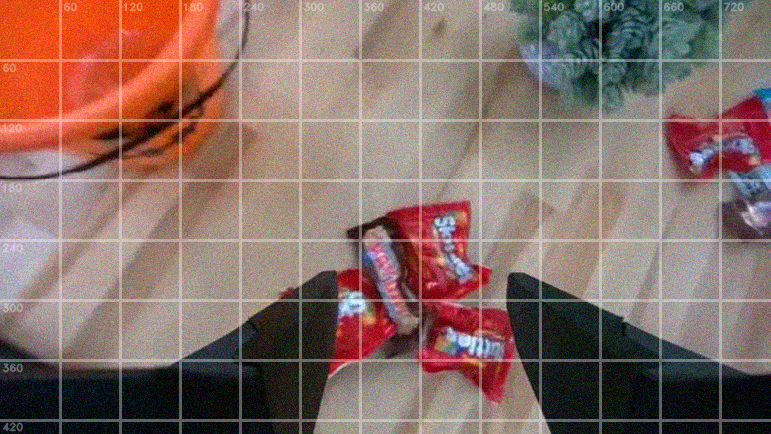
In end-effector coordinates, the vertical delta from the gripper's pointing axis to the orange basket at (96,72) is sixty millimetres up.
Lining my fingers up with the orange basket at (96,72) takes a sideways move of two hundred twelve millimetres to the left.
